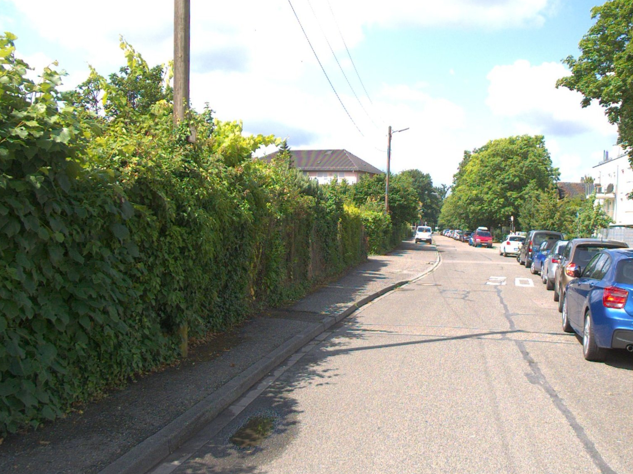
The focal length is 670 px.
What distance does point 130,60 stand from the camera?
28.7 ft

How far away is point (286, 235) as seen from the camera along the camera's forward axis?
13.1 meters

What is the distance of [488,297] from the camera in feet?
53.6

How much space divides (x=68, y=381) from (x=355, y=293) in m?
10.6

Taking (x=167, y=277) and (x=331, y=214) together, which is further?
(x=331, y=214)

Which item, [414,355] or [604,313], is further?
[414,355]

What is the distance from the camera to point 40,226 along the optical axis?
4.60 metres

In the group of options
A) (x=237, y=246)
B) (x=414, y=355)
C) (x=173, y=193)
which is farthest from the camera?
(x=237, y=246)

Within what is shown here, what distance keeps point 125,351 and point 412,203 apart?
4320 cm

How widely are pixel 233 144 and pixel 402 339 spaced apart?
3614 mm

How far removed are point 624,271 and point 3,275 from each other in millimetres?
7786

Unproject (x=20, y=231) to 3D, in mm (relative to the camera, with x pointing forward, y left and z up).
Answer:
(4330, 1862, 33)

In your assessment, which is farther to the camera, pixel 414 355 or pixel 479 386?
pixel 414 355

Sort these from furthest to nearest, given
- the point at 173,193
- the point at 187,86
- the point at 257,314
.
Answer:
the point at 257,314
the point at 187,86
the point at 173,193

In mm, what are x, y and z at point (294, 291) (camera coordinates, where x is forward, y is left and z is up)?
(13620, 441, -1044)

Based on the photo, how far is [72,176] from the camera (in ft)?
16.2

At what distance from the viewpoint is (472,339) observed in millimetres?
9937

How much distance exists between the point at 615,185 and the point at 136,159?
69.0 metres

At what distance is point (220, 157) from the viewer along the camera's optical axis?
802cm

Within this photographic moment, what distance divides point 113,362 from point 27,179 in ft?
6.16

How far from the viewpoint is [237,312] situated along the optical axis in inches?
371

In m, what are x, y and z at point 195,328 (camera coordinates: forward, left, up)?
(8.02, 1.43, -1.03)

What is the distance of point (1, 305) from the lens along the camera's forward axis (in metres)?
4.31
